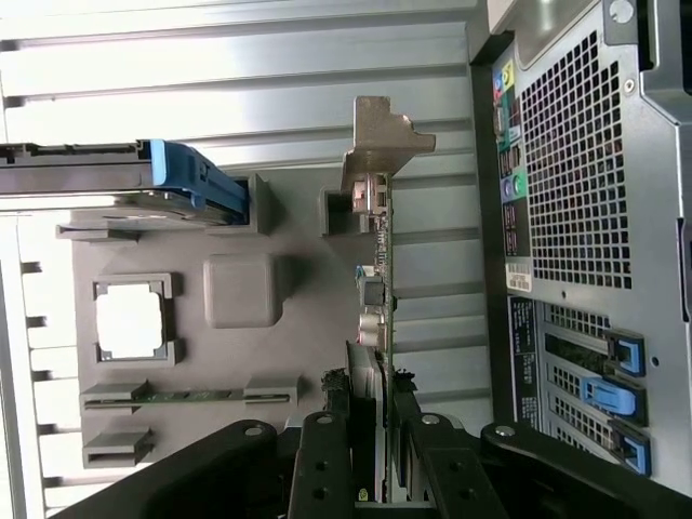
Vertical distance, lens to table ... 31 centimetres.
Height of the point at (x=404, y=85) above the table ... 0 centimetres.
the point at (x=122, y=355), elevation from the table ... 2 centimetres.
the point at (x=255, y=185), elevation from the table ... 5 centimetres.
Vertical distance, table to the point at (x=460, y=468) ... 23 centimetres.
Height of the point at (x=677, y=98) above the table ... 16 centimetres.
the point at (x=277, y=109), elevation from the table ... 0 centimetres.
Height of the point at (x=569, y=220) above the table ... 10 centimetres.
